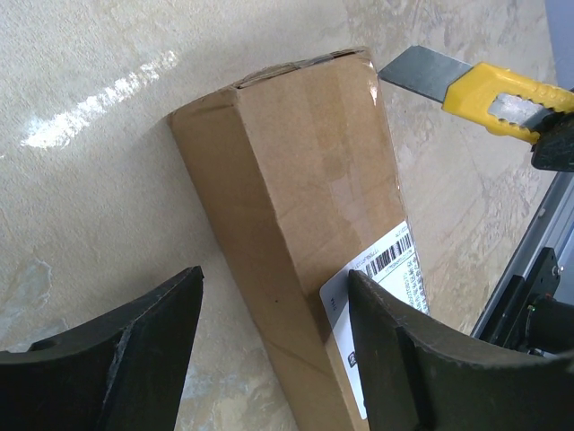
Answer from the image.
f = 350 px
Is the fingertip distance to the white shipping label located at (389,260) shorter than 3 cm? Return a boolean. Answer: false
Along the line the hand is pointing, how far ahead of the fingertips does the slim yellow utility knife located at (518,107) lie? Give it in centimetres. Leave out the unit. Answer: 5
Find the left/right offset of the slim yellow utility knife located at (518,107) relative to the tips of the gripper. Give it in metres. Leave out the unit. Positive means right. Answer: +0.10
